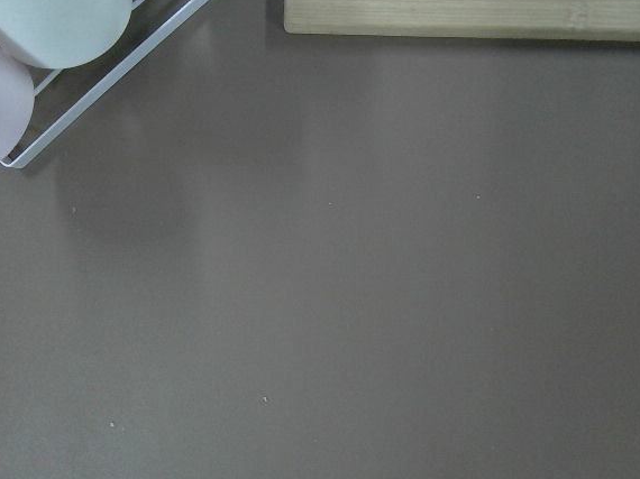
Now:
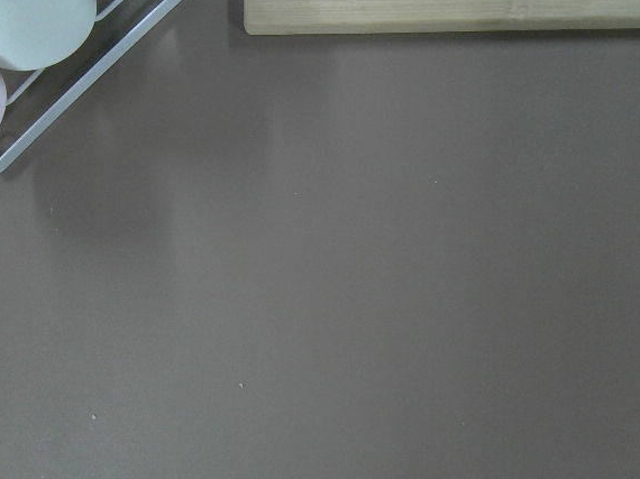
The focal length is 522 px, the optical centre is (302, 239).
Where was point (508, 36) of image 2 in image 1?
[563, 45]
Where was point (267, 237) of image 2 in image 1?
[298, 247]
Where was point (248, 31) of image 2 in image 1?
[288, 30]
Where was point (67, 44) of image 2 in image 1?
[101, 42]
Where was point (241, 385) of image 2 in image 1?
[265, 399]
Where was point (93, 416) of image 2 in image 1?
[111, 424]
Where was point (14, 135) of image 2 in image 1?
[38, 130]
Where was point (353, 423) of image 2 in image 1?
[378, 443]
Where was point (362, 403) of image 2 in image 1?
[388, 423]
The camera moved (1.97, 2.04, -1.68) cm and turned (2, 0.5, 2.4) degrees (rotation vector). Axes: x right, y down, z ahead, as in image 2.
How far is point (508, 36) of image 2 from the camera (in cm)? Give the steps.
Same point in image 1: (563, 45)
Lens distortion: small
Without the rotation = (563, 45) rotated by (-2, -0.5, -2.4) degrees = (546, 56)
Parallax in x = 546 - 508 = 38 px
Pixels from centre = 546 - 302 = 244 px
Depth = (focal length × move right - pixels from centre × move ahead) / parallax = (522 × 1.97 - 244 × (-1.68)) / 38 = (1028.34 - (-409.92)) / 38 = 1438.26 / 38 = 37.8 cm
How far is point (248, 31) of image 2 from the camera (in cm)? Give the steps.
Same point in image 1: (288, 30)
Lens distortion: small
Without the rotation = (288, 30) rotated by (-2, -0.5, -2.4) degrees = (275, 52)
Parallax in x = 275 - 248 = 27 px
Pixels from centre = 275 - 302 = -27 px
Depth = (focal length × move right - pixels from centre × move ahead) / parallax = (522 × 1.97 - (-27) × (-1.68)) / 27 = (1028.34 - 45.36) / 27 = 982.98 / 27 = 36.4 cm
